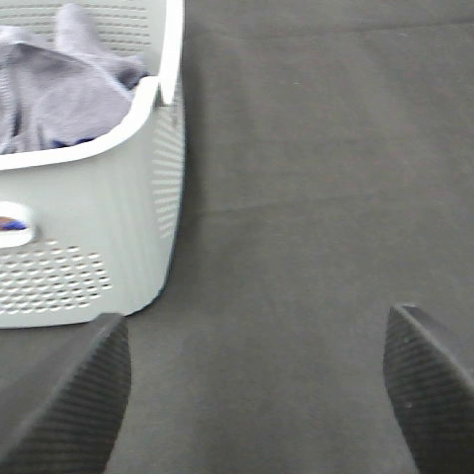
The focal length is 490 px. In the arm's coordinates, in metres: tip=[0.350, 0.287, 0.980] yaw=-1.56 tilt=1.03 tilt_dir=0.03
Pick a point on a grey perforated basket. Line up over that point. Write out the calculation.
Grey perforated basket: at (86, 227)
Where the gripper would land: below the image
Offset right in the image ≈ -0.101 m
Offset up in the image ≈ 0.128 m
Image right, in the arm's axes = (cos(yaw), sin(yaw)) = (cos(-1.56), sin(-1.56)) = (0.011, -1.000)
Image up, in the arm's axes = (-sin(yaw), cos(yaw)) = (1.000, 0.011)
Move = offset right × image right + offset up × image up = -0.101 × (0.011, -1.000) + 0.128 × (1.000, 0.011) = (0.127, 0.102) m
New position = tip + move = (0.350, 0.287) + (0.127, 0.102) = (0.477, 0.389) m
Distance to move = √(0.127² + 0.102²) = 0.163 m
Lined up before moving (within 0.02 m)? 0.163 ≥ 0.02, so no
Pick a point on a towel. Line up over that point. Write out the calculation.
Towel: at (38, 90)
Where the gripper would land: below the image
Offset right in the image ≈ -0.191 m
Offset up in the image ≈ 0.307 m
Image right, in the arm's axes = (cos(yaw), sin(yaw)) = (cos(-1.56), sin(-1.56)) = (0.011, -1.000)
Image up, in the arm's axes = (-sin(yaw), cos(yaw)) = (1.000, 0.011)
Move = offset right × image right + offset up × image up = -0.191 × (0.011, -1.000) + 0.307 × (1.000, 0.011) = (0.305, 0.194) m
New position = tip + move = (0.350, 0.287) + (0.305, 0.194) = (0.655, 0.481) m
Distance to move = √(0.305² + 0.194²) = 0.361 m
Lined up before moving (within 0.02 m)? 0.361 ≥ 0.02, so no
